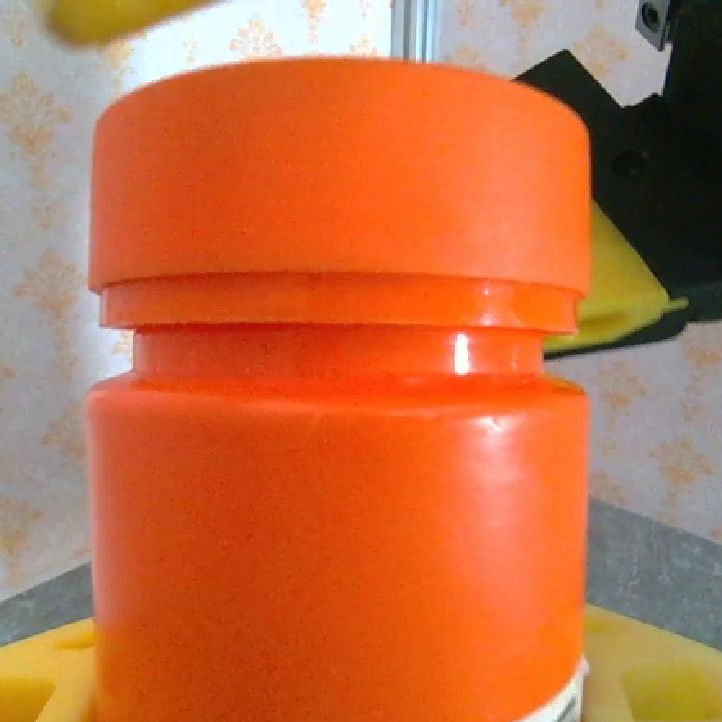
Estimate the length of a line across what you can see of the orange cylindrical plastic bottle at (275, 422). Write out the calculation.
Actual size ≈ 4.5 cm
Opposite edges: (89, 422), (586, 422)
Size in pixels = 586 − 89 = 497 px
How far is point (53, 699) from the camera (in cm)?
6.2
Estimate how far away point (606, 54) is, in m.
0.586
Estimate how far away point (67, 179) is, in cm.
49.5
